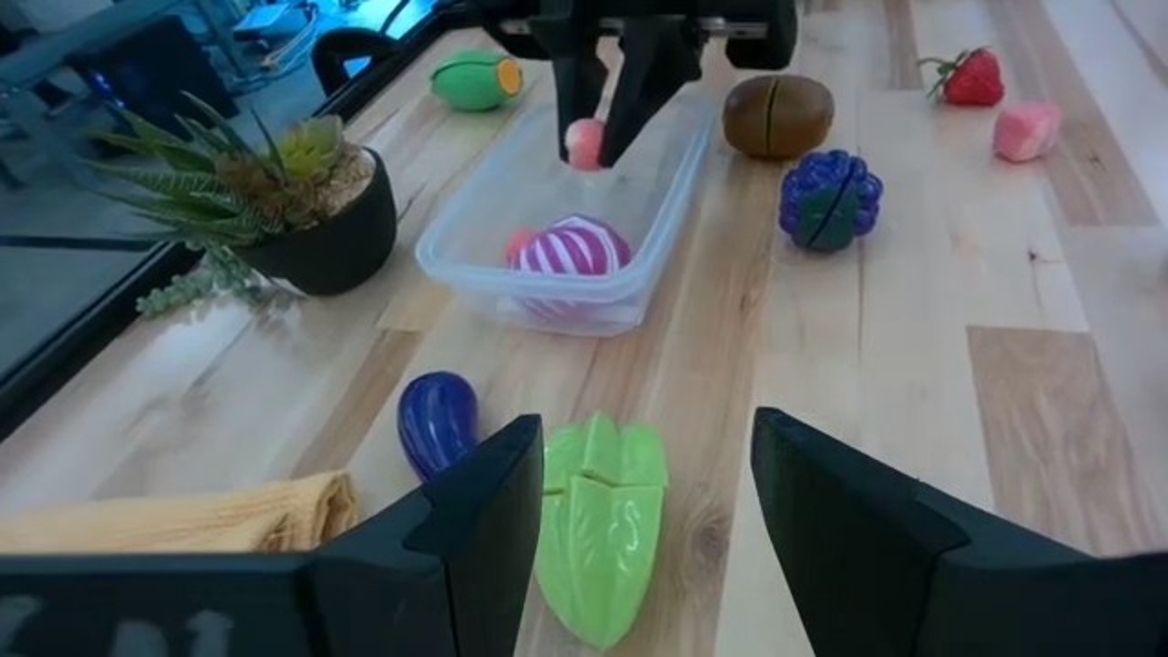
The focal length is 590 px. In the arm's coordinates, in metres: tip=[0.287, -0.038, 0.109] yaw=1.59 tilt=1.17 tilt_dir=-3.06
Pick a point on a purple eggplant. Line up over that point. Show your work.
Purple eggplant: pixel (438, 418)
Spot straight below the gripper: below the image
Offset right in the image ~ -0.087 m
Offset up in the image ~ 0.089 m
Image right, in the arm's axes = (cos(yaw), sin(yaw)) = (cos(1.59), sin(1.59)) = (-0.019, 1.000)
Image up, in the arm's axes = (-sin(yaw), cos(yaw)) = (-1.000, -0.019)
Move = offset right * image right + offset up * image up = -0.087 * (-0.019, 1.000) + 0.089 * (-1.000, -0.019) = (-0.087, -0.089) m
Goal = tip + move = (0.287, -0.038) + (-0.087, -0.089) = (0.200, -0.127) m
Distance to move = sqrt((-0.087)**2 + (-0.089)**2) = 0.124 m
Already lined up (within 0.02 m)? 0.124 >= 0.02, so no
